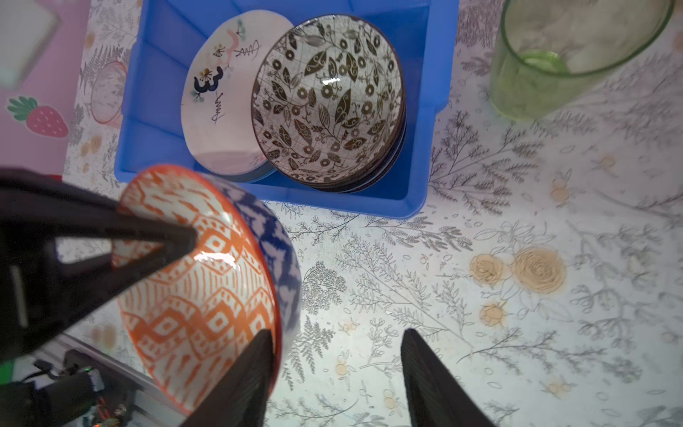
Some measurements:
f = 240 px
> How far is the glazed orange-patterned bowl located at (206, 307) beyond where the jaws currently end, along the gripper axis in cm?
5.4 cm ahead.
> The glazed orange-patterned bowl located at (206, 307), left of the hand or right of it?
Pretty sure it's left.
